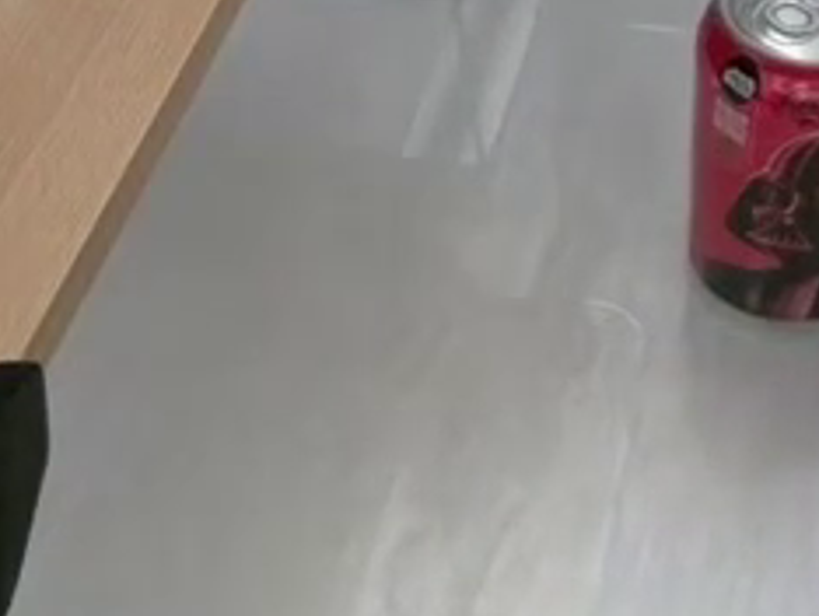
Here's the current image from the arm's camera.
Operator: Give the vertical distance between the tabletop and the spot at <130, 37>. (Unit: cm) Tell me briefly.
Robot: The spot at <130, 37> is 14.8 centimetres above the tabletop.
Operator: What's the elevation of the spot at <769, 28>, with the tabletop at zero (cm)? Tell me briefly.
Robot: Relative to the tabletop, the height of the spot at <769, 28> is 12.3 centimetres.
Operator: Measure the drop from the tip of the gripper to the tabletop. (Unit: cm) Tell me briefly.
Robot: The fingertips are 25.4 centimetres off the tabletop.
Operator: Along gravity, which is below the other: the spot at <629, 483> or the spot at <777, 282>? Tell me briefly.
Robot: Of the spot at <629, 483> and the spot at <777, 282>, the spot at <629, 483> is lower.
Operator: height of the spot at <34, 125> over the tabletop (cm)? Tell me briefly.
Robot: Measured up from the tabletop, the spot at <34, 125> is at 14.8 centimetres.
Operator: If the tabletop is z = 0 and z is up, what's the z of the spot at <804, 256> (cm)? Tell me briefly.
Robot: Measured up from the tabletop, the spot at <804, 256> is at 4.4 centimetres.
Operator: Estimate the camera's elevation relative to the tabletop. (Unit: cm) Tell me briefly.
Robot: The camera is 35.1 centimetres above the tabletop.
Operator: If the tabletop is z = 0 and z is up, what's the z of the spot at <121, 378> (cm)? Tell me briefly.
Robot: The spot at <121, 378> is 0.0 centimetres above the tabletop.
